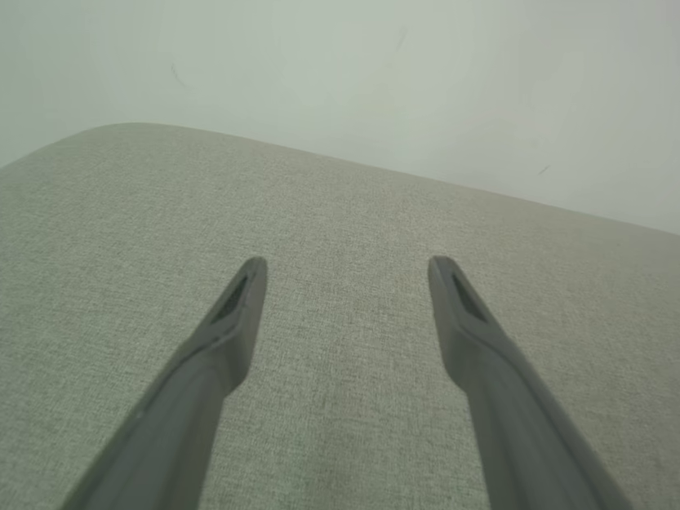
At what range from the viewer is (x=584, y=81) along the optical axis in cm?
54.9

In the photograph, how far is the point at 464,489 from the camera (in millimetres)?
174

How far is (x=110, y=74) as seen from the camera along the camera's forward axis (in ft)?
1.962

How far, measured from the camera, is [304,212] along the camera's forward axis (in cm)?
32.8

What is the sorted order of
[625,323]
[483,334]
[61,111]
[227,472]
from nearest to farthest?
[483,334] < [227,472] < [625,323] < [61,111]

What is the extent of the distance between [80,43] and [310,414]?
665 millimetres

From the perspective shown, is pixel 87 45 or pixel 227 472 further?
pixel 87 45

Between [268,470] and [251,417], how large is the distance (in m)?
0.026

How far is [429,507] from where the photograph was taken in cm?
16.7

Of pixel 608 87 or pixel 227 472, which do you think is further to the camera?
pixel 608 87

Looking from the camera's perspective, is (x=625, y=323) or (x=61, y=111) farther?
(x=61, y=111)

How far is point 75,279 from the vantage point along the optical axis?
234 mm

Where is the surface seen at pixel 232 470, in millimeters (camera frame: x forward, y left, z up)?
(167, 46, -93)

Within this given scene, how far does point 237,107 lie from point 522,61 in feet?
1.382

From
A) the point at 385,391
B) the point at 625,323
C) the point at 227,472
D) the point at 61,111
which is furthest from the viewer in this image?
the point at 61,111

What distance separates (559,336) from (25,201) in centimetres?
39.8

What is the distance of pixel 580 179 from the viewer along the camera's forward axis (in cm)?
62.4

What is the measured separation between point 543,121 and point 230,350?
0.637 metres

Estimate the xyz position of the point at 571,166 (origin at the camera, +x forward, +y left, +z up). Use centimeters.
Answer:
(61.5, -36.5, 13.9)

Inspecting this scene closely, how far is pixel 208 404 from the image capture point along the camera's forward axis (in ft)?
0.246

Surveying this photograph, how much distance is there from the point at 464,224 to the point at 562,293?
0.103 m

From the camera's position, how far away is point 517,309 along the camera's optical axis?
269mm

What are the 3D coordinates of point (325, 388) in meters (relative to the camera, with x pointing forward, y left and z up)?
(0.201, 0.007, -0.069)
